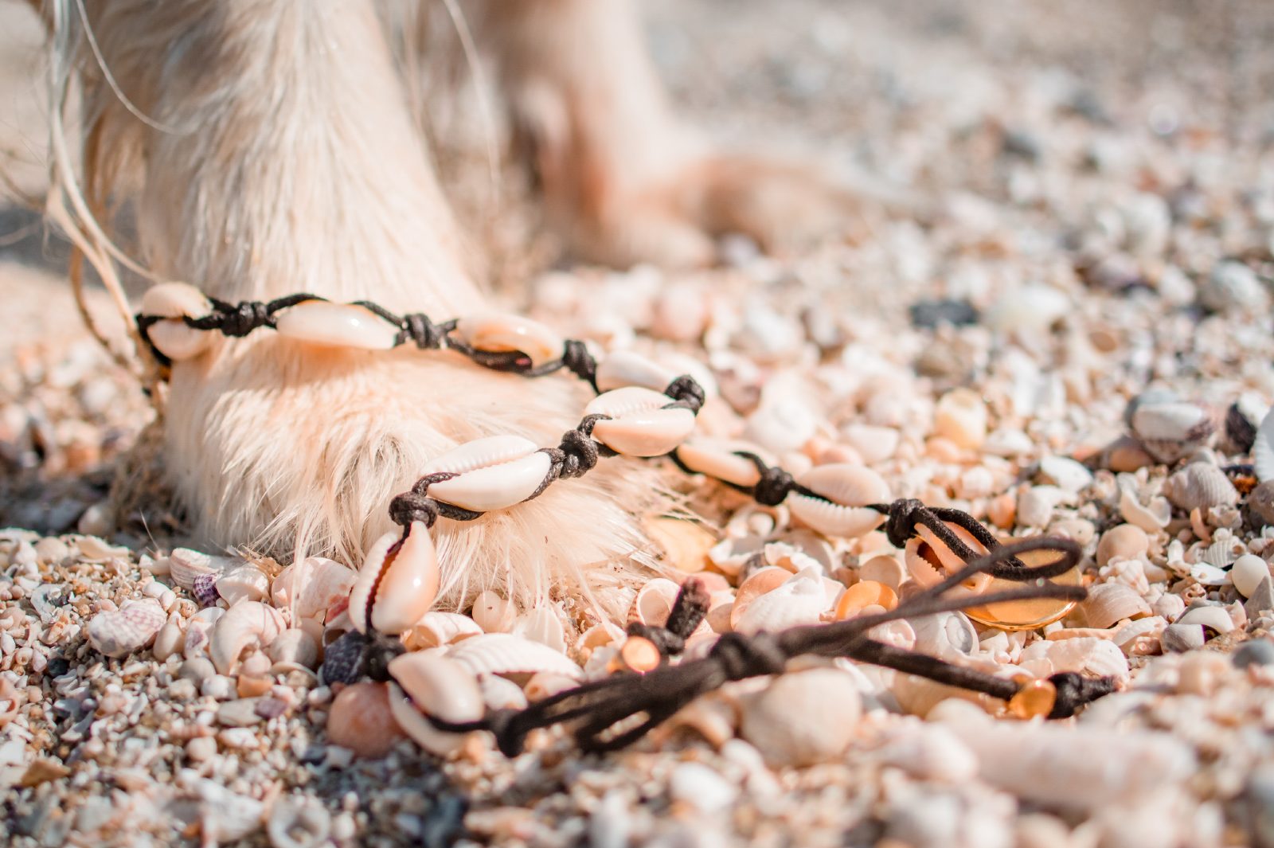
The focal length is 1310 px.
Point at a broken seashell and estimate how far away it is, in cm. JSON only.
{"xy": [509, 656], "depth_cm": 18.0}
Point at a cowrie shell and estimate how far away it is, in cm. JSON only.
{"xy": [490, 473], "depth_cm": 19.3}
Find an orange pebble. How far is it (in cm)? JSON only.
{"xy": [363, 720], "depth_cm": 17.5}
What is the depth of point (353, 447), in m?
0.204
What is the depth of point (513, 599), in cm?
19.8
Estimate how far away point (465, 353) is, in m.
0.224
